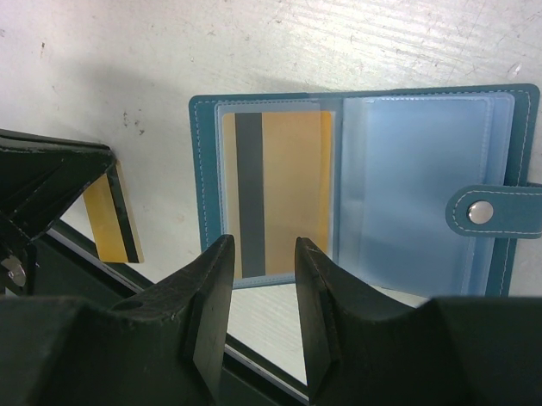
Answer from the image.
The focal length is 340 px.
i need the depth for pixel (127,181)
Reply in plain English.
Approximately 25.6 centimeters.
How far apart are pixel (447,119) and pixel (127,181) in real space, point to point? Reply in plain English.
Estimated: 21.6 centimeters.
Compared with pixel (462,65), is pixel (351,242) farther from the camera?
yes
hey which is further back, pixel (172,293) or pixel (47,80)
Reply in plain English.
I think pixel (47,80).
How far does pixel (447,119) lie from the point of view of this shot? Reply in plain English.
14.3 centimeters.
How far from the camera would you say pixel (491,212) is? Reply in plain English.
It's about 13.6 centimeters away.
